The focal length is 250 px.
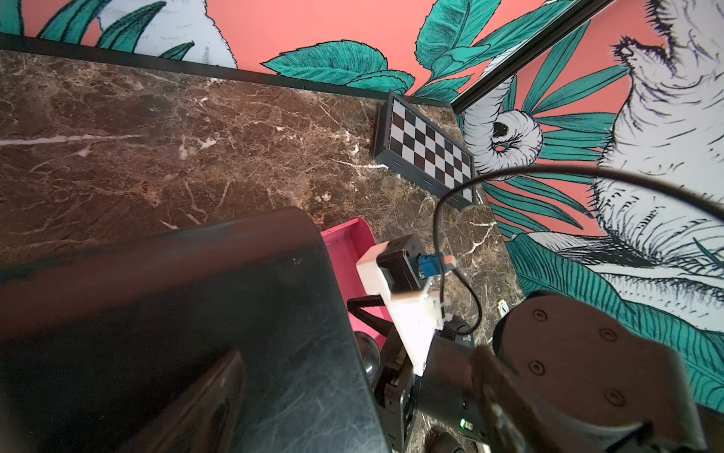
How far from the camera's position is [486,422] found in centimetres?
8.5

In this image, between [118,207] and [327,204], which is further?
[327,204]

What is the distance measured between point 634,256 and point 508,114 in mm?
392

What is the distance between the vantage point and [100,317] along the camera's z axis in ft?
0.279

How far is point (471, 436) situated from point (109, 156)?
37.7 cm

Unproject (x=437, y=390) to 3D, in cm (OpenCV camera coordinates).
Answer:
(5.7, 11.1, 17.6)

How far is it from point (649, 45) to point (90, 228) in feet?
2.783

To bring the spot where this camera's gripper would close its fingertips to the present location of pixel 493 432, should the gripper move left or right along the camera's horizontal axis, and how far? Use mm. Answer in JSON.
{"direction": "right", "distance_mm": 44}

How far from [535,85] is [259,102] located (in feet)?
2.041

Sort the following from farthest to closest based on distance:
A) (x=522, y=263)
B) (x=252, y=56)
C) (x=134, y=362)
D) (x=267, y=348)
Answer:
(x=522, y=263)
(x=252, y=56)
(x=267, y=348)
(x=134, y=362)

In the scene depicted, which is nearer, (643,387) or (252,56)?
(643,387)

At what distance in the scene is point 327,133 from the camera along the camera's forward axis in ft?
1.332

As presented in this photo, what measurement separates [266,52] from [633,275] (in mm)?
795

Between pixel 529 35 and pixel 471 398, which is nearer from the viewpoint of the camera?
pixel 471 398

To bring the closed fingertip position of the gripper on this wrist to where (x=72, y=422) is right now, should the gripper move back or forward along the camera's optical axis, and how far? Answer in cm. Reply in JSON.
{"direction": "back", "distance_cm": 2.0}

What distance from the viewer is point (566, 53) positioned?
54.0cm

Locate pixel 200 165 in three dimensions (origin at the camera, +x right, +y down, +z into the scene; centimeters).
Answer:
(-17.6, -5.7, 28.8)

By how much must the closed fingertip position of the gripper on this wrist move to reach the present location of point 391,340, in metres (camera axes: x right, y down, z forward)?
(0.028, 0.039, 0.106)

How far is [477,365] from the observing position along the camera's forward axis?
9.1 centimetres

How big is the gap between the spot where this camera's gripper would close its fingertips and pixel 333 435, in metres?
0.042

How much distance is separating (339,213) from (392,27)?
0.978 ft

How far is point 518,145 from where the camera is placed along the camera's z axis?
643 millimetres

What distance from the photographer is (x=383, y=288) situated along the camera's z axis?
0.587ft

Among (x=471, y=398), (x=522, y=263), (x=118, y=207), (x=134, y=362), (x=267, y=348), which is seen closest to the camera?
(x=134, y=362)

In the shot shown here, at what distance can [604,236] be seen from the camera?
0.546m

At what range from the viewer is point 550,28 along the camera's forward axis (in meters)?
0.537

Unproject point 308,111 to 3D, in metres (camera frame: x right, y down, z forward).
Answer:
(-0.074, -0.159, 0.397)
